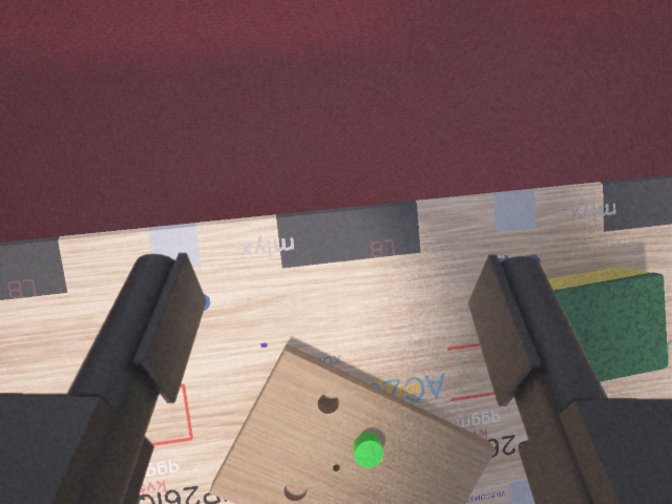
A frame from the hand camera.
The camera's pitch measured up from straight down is 8°.
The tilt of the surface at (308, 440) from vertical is 90°.
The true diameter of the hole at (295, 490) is 1.4 centimetres.
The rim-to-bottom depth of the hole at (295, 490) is 0.3 centimetres.
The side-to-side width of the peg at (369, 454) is 1.7 centimetres.
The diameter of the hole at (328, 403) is 1.3 centimetres.
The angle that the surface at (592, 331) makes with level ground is 0°.
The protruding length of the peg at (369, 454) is 0.7 centimetres.
